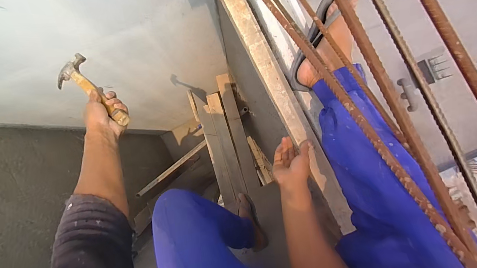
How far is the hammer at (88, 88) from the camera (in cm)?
53.2
